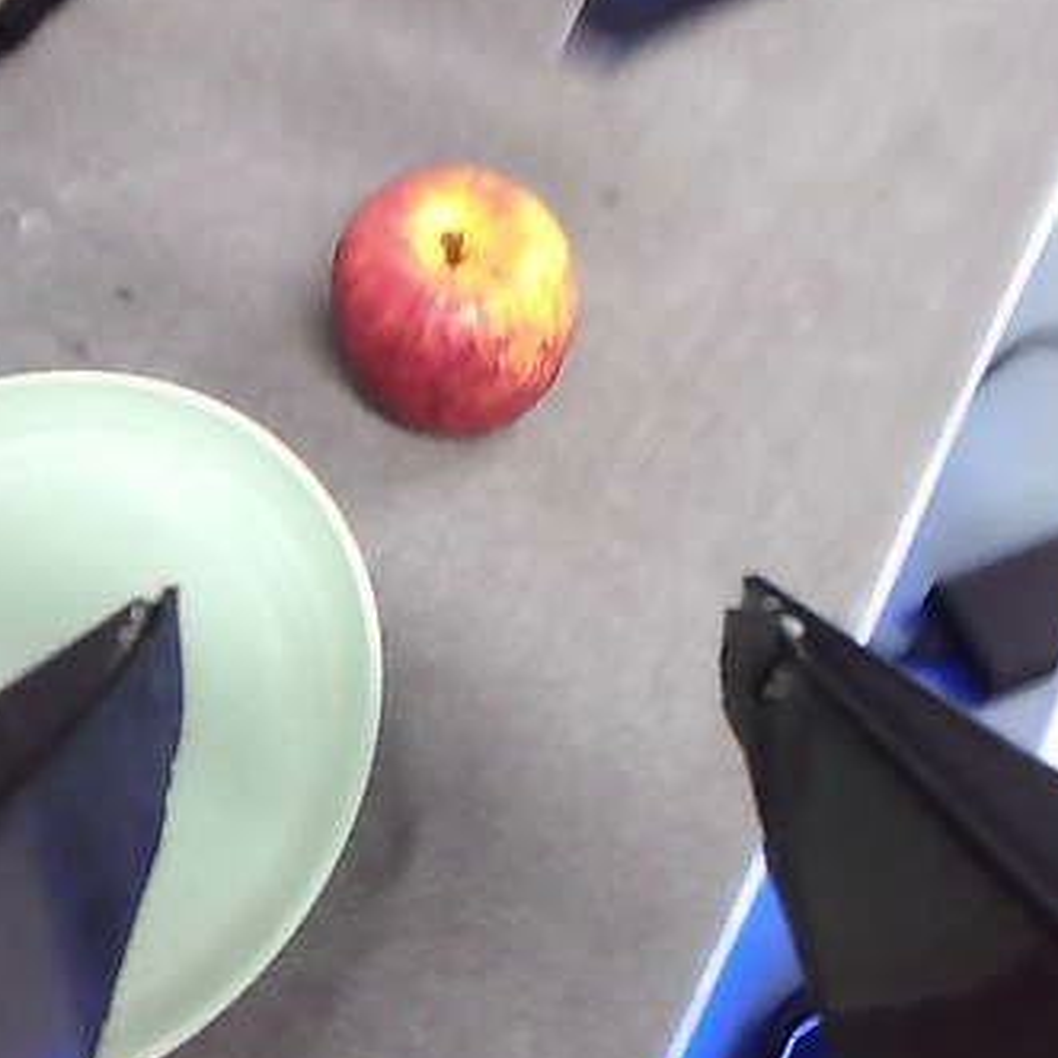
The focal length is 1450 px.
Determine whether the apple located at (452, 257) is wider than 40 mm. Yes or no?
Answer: yes
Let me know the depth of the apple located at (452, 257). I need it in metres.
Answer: 0.407
